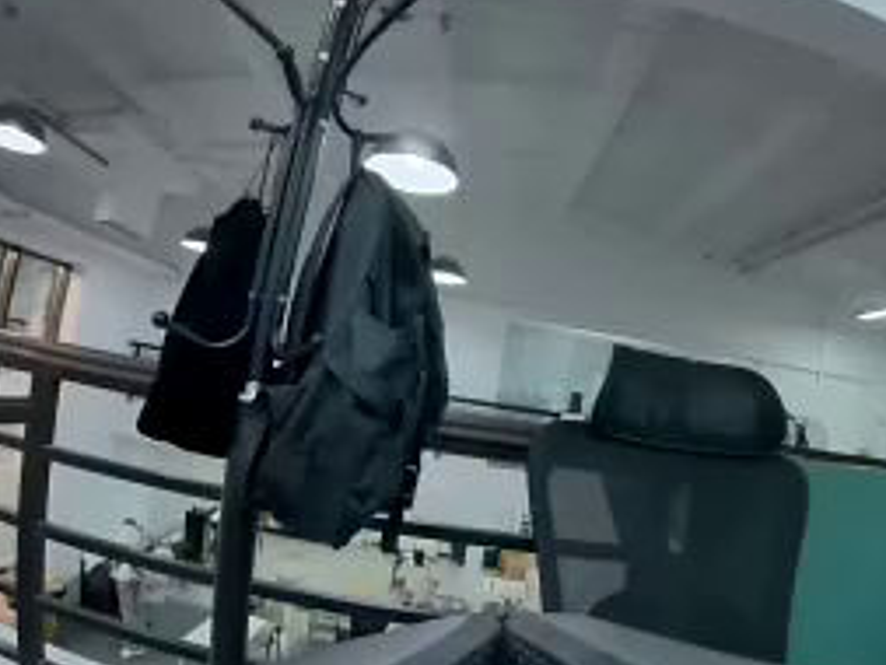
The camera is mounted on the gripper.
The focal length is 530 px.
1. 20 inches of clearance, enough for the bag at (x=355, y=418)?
Yes
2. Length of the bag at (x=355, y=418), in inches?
I'd say 15.5 inches.
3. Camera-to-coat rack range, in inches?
25.0 inches or so.
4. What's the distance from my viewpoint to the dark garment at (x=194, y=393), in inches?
Estimated at 23.4 inches.
